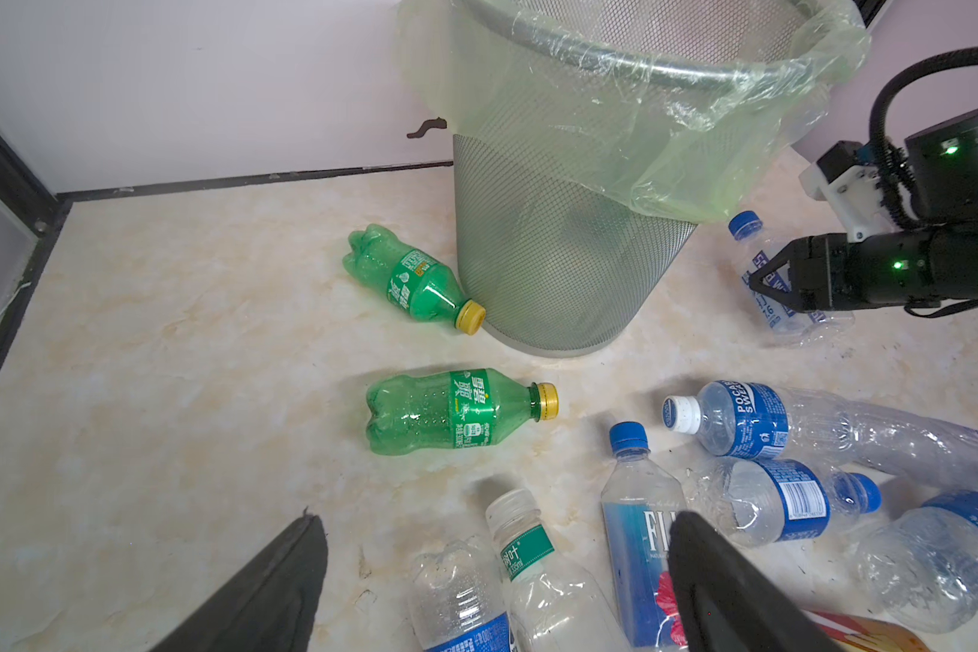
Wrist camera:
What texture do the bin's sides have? The sides are a fine metal mesh with many tiny holes.
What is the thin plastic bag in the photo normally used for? It lines a bin to hold rubbish and keep the bin clean.
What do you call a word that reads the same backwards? A palindrome
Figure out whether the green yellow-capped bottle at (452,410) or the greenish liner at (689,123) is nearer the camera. The greenish liner.
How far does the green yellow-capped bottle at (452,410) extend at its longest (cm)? 16 cm.
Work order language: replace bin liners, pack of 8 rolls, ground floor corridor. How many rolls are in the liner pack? The pack has 8 rolls.
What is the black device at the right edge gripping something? A robot gripper
